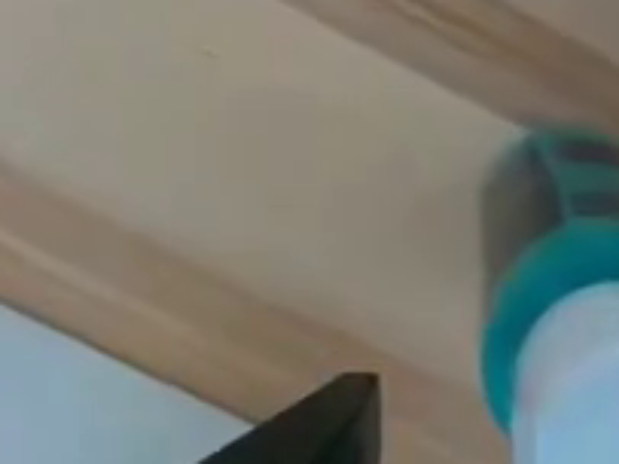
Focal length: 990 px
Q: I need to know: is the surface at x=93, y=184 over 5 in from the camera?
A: Yep
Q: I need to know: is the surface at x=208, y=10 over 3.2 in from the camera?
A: Yep
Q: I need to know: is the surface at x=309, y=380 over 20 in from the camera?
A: Nope
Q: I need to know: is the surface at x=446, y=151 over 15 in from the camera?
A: Nope
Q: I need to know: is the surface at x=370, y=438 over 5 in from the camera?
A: Nope
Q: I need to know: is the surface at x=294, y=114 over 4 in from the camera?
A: Yep
